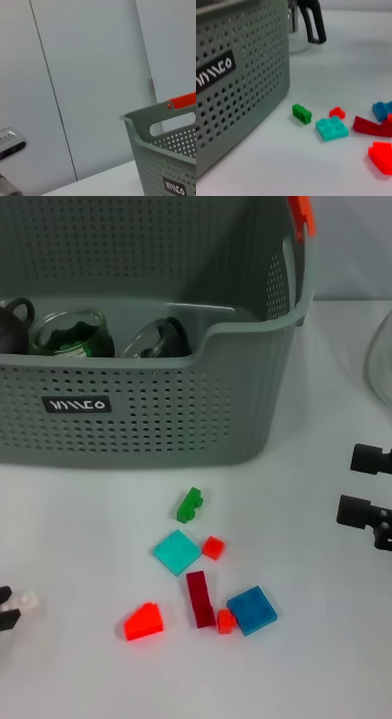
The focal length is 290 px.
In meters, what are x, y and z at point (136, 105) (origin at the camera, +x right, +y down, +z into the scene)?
(0.120, 0.023, 0.921)

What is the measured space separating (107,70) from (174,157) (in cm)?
53.2

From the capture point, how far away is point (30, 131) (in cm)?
82.9

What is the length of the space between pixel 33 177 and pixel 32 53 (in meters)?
0.35

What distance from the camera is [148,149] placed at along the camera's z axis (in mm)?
455

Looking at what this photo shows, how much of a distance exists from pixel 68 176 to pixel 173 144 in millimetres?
371

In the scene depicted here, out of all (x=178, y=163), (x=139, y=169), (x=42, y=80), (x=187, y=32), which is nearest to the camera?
(x=178, y=163)

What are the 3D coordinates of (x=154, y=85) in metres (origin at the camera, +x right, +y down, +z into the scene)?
(0.174, -0.039, 0.908)

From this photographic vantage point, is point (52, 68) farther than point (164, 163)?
Yes

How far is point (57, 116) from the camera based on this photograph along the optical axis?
850mm

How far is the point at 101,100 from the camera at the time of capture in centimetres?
88.8

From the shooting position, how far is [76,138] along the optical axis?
2.853 ft

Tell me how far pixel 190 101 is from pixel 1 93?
489 millimetres

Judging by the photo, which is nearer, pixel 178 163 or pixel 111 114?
pixel 178 163

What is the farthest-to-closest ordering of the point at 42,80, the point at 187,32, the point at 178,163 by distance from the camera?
1. the point at 42,80
2. the point at 187,32
3. the point at 178,163

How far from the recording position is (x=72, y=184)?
0.82m

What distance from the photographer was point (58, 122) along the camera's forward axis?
2.793 feet

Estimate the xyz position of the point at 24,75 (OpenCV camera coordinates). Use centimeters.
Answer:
(-20.3, -6.3, 81.7)

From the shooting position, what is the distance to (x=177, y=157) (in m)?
0.38

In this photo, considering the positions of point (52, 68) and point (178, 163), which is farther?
point (52, 68)

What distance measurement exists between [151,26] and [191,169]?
0.56 m

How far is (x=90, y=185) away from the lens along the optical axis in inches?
30.58

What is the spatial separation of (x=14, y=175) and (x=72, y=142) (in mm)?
179
